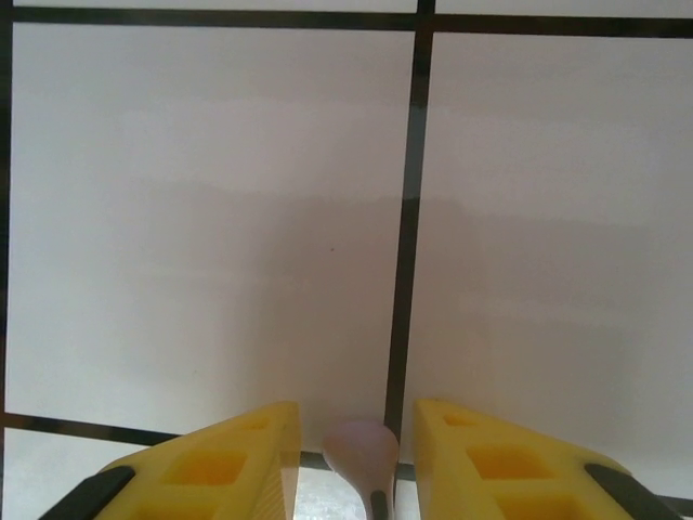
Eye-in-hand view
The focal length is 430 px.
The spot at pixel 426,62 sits 0.09 metres from the camera.
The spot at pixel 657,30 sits 0.09 metres from the camera.
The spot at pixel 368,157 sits 0.09 metres from the camera.
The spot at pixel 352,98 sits 0.09 metres from the camera.
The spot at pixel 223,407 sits 0.10 metres from the camera.
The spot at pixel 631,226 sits 0.09 metres from the camera.
